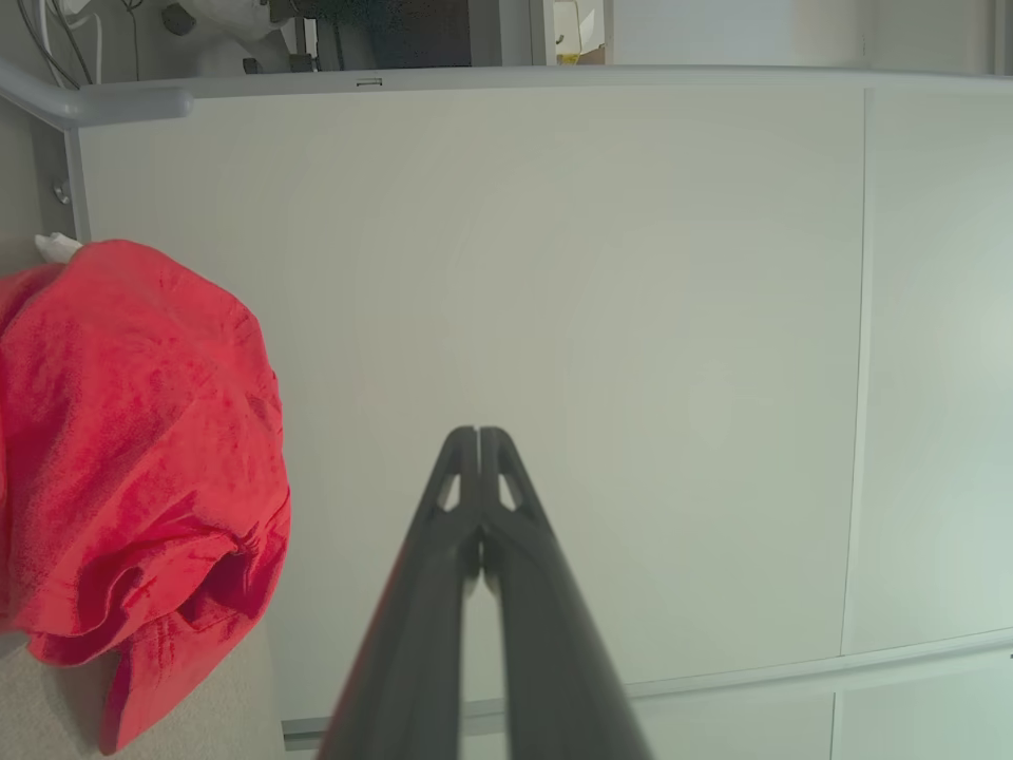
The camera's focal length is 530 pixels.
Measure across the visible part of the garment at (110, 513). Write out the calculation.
Real size ≈ 20.4 cm
Edge pixels: (26, 269), (177, 704)
Apparent size = √((177 − 26)² + (704 − 269)²) = 460 px
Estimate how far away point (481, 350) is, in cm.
75.3
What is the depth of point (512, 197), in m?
0.72
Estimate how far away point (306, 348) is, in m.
0.74
